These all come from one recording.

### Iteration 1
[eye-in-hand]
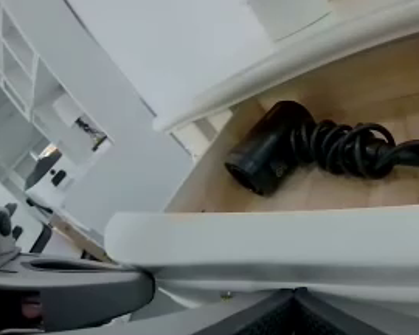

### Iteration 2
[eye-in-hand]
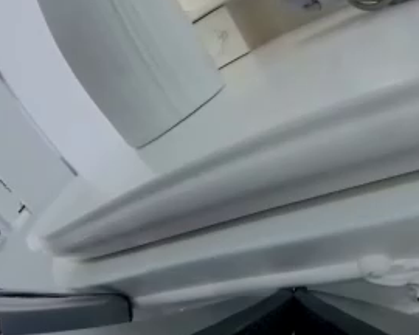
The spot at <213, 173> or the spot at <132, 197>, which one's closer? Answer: The spot at <213, 173>.
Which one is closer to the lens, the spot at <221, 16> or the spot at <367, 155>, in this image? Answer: The spot at <367, 155>.
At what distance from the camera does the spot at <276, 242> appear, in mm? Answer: 98 mm.
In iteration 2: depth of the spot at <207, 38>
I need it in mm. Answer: 328 mm.
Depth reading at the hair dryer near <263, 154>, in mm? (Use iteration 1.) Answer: 256 mm.
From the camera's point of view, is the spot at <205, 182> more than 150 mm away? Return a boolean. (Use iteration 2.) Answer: False
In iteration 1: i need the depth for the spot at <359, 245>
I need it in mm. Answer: 80 mm.
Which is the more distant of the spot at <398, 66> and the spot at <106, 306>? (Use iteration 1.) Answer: The spot at <398, 66>.
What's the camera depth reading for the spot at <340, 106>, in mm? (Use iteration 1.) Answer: 272 mm.
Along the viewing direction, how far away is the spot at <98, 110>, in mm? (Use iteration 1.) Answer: 1067 mm.
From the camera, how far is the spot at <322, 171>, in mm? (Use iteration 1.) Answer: 234 mm.
